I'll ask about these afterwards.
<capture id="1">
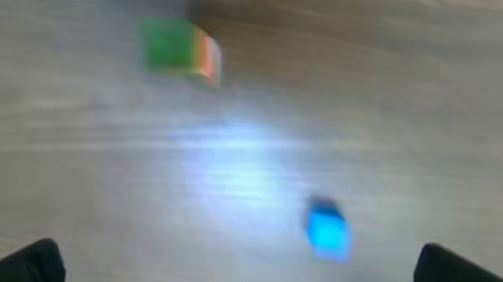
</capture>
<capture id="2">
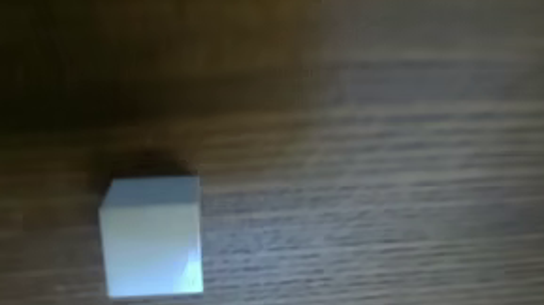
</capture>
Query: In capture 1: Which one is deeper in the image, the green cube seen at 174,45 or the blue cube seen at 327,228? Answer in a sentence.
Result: The blue cube is farther.
